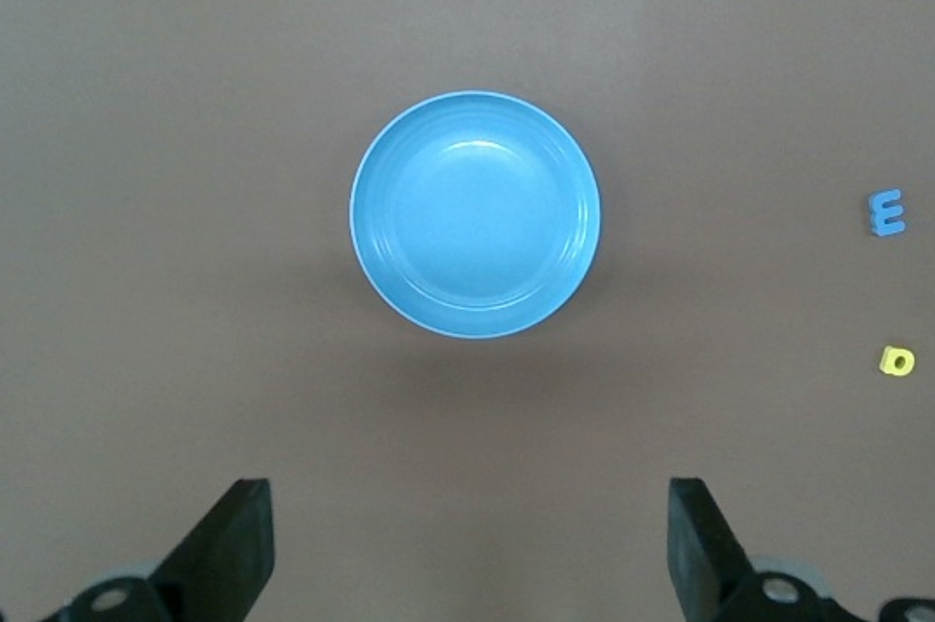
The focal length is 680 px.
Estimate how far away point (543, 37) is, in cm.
53.3
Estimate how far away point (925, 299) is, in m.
0.57
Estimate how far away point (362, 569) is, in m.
0.61
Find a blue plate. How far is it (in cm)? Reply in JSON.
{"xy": [473, 238], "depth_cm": 55.2}
